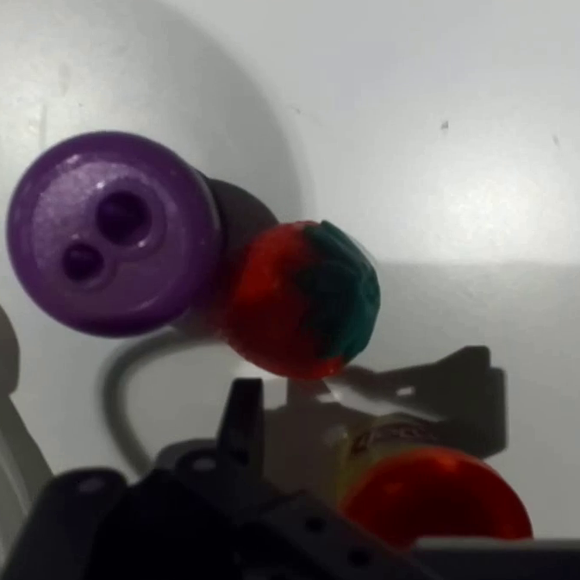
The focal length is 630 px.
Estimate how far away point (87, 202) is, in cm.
13.1
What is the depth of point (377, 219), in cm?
19.7
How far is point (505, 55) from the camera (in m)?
0.191
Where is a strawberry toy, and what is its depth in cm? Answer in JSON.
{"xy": [300, 303], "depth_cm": 15.4}
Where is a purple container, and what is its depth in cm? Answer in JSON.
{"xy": [114, 232], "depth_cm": 13.4}
